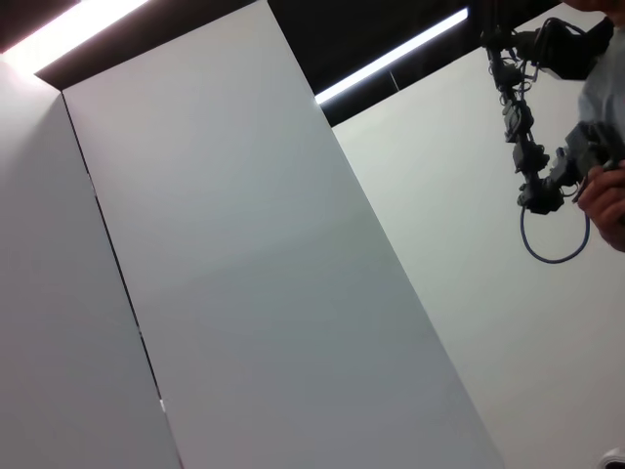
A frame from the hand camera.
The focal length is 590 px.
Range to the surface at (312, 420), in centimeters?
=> 88.6 cm.
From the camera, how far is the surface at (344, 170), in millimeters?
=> 985 mm.
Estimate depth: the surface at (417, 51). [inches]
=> 144.7 in.
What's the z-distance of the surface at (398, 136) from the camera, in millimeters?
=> 2324 mm.
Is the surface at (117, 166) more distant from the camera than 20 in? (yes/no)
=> Yes.
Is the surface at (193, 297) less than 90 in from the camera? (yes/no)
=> Yes.
